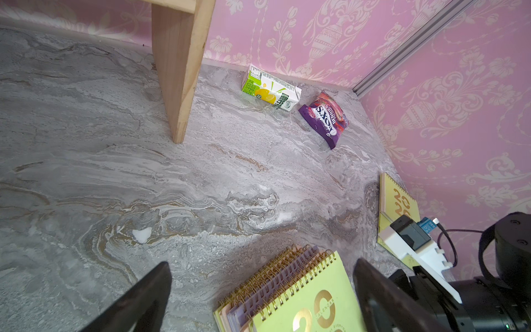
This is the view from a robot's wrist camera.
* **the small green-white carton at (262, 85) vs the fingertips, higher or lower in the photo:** higher
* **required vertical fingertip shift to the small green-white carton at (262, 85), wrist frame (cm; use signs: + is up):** 4.5
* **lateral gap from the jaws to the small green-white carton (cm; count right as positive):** -0.1
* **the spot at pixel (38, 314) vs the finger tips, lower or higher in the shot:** lower
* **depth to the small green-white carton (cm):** 41.3
